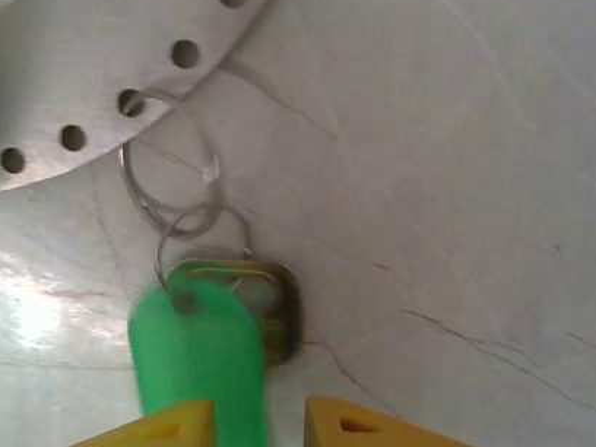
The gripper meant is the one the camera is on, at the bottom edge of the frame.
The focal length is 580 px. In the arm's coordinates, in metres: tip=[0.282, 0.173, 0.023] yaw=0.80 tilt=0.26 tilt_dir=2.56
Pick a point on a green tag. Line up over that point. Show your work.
Green tag: pixel (202, 351)
Spot straight below the gripper: (259, 417)
Error right in the image ≈ -0.010 m
Error up in the image ≈ 0.011 m
Image right, in the arm's axes = (cos(yaw), sin(yaw)) = (cos(0.80), sin(0.80)) = (0.697, 0.717)
Image up, in the arm's axes = (-sin(yaw), cos(yaw)) = (-0.717, 0.697)
Move = error right × image right + error up × image up = -0.010 × (0.697, 0.717) + 0.011 × (-0.717, 0.697) = (-0.015, 0.000) m
Goal = tip + move = (0.282, 0.173) + (-0.015, 0.000) = (0.267, 0.173) m
Length of the move = √((-0.015)² + 0.000²) = 0.015 m
Lined up before moving (within 0.02 m)? 0.015 < 0.02, so yes
